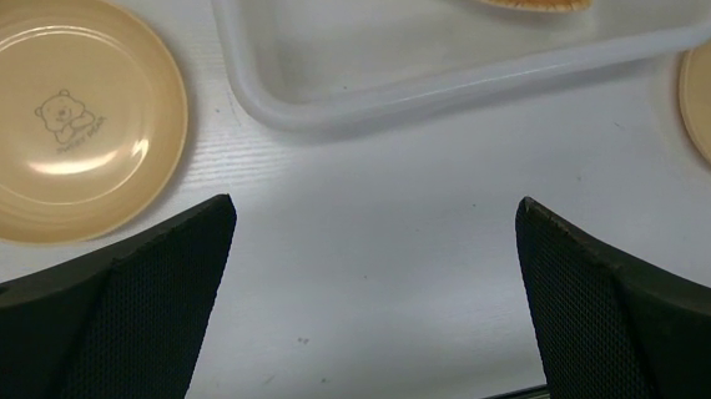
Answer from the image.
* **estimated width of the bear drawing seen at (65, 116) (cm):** 3.2
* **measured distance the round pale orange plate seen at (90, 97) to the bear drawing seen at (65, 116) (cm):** 2.4
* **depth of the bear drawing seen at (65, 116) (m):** 0.392
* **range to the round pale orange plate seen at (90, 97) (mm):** 396
